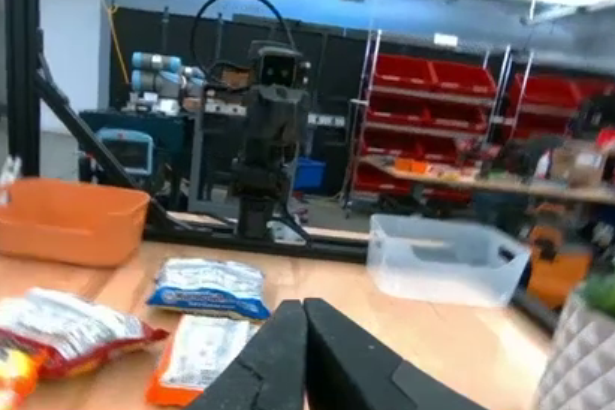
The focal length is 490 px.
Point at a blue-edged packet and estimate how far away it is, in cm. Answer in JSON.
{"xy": [202, 286], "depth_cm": 52.1}
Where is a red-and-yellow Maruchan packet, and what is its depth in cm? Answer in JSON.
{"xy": [210, 338], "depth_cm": 42.7}
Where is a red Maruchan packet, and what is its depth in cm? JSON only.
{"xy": [50, 323], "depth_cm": 39.8}
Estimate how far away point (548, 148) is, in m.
3.371
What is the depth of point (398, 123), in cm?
426.9
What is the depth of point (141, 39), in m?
4.070
